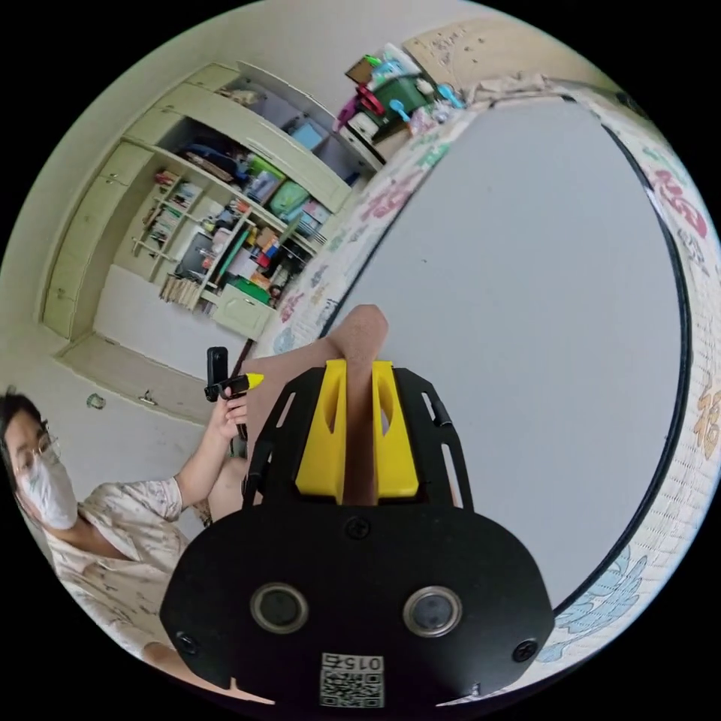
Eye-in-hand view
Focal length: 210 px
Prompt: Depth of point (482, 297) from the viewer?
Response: Looks like 24.1 centimetres.

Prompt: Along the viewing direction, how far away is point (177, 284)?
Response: Maybe 173.2 centimetres.

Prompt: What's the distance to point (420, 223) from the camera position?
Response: 38.9 centimetres.

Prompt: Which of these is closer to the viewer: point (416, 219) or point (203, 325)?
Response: Point (416, 219), by the look of it.

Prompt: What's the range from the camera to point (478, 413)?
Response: The depth is 19.7 centimetres.

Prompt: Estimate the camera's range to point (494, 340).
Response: Looks like 21.3 centimetres.

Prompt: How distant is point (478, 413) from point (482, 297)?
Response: Around 14.9 centimetres, point to point.

